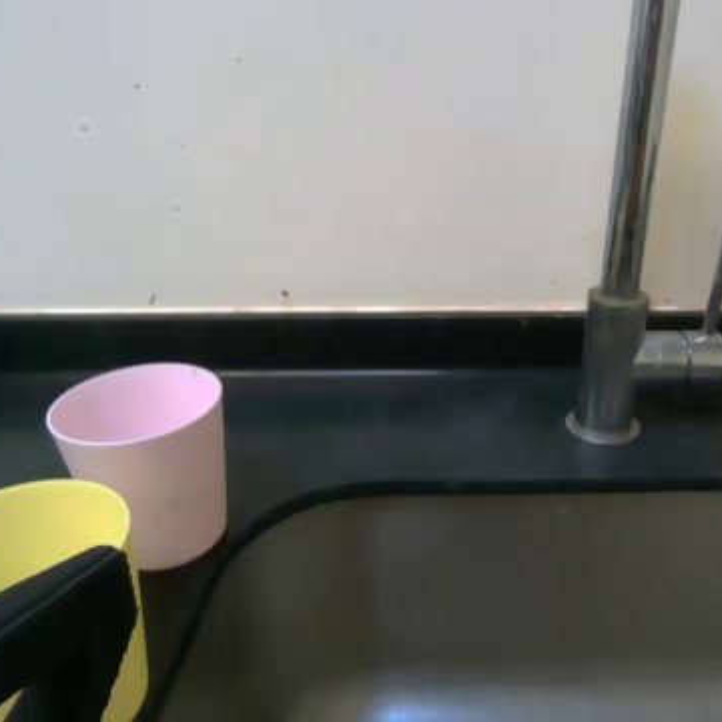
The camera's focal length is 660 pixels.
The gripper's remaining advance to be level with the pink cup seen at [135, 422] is 0.20 meters.
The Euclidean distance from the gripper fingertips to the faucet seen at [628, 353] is 0.33 meters.
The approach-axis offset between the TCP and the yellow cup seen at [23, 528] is 0.12 meters.
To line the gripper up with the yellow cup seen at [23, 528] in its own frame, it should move 0.17 meters left and 0.10 meters down.
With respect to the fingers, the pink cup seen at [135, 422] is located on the left.
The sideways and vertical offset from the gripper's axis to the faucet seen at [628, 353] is 0.10 meters right and 0.11 meters down.
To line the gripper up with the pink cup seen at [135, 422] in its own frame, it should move 0.16 meters left and 0.10 meters down.
